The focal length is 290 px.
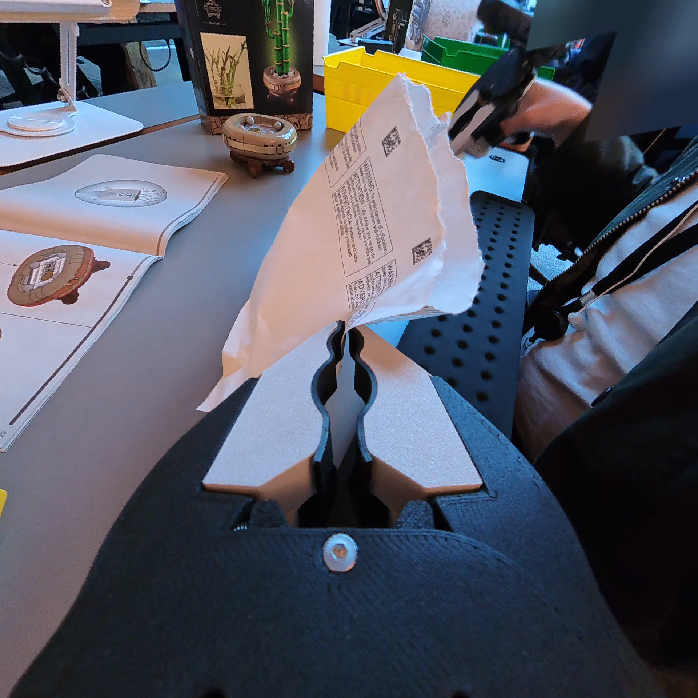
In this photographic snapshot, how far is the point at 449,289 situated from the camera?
0.10 metres

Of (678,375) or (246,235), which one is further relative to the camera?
(246,235)

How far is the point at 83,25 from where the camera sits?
125.8 centimetres

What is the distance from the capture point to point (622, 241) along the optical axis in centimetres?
29.9

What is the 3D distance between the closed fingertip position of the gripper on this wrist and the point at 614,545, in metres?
0.22

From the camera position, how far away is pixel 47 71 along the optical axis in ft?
4.30

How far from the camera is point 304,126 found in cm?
56.1

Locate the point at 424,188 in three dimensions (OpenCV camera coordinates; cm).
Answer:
(2.9, -6.1, 11.2)

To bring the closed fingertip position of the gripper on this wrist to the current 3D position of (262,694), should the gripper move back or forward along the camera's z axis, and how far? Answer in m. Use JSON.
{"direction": "back", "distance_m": 0.116}

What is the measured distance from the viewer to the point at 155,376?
8.43 inches

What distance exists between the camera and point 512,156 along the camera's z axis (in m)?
0.64

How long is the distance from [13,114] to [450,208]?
0.68m

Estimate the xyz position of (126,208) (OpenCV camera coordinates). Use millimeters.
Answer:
(-242, -153, 319)

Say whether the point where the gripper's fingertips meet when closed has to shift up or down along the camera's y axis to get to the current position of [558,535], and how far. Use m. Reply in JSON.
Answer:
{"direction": "down", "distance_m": 0.050}

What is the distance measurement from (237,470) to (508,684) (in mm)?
57

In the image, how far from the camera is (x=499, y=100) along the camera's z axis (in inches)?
15.92

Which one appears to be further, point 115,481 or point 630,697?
point 115,481

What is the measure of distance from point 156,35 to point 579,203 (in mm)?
2168

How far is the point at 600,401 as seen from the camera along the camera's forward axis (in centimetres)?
22.0

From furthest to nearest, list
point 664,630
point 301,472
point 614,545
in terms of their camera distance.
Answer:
point 614,545 → point 664,630 → point 301,472

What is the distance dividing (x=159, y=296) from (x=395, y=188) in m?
0.23

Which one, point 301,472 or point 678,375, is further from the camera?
point 678,375

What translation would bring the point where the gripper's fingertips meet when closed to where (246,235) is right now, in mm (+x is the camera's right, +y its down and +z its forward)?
(-116, -115, 181)

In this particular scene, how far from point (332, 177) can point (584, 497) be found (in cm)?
26.0

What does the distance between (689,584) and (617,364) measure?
15.0 cm

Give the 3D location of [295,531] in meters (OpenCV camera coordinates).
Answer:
(-0.010, 0.033, 0.053)

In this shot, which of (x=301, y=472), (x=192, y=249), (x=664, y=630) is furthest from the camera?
(x=192, y=249)
